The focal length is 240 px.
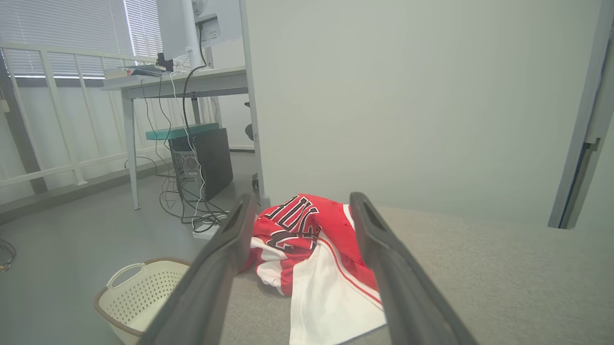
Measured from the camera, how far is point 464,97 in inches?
25.37

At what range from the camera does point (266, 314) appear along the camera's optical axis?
0.913ft

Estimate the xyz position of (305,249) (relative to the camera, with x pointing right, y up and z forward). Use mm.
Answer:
(-2, -91, 313)

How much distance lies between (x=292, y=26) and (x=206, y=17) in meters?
0.515

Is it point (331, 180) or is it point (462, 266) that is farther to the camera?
point (331, 180)

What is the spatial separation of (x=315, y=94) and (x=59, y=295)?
1.172m

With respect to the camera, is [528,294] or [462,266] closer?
[528,294]

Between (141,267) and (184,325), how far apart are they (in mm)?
832

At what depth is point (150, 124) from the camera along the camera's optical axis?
2122mm

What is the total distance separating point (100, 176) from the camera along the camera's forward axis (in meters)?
1.863

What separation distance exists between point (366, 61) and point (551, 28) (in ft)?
1.487

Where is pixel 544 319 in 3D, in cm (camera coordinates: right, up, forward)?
(24.8, -14.5, 22.9)

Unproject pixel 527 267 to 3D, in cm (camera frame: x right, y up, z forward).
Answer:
(29.7, -11.7, 30.3)

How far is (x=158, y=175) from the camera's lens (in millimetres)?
2143

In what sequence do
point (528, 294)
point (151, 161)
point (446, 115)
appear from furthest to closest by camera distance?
1. point (151, 161)
2. point (446, 115)
3. point (528, 294)

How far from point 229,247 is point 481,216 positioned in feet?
2.810

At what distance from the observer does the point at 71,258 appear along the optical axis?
3.296ft

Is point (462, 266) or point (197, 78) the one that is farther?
point (197, 78)

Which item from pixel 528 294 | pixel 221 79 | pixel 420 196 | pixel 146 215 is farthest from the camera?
pixel 146 215

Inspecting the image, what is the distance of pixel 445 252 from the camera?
0.351 metres

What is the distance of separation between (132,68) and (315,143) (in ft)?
3.253

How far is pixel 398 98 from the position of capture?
2.307ft

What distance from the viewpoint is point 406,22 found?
63.9 cm
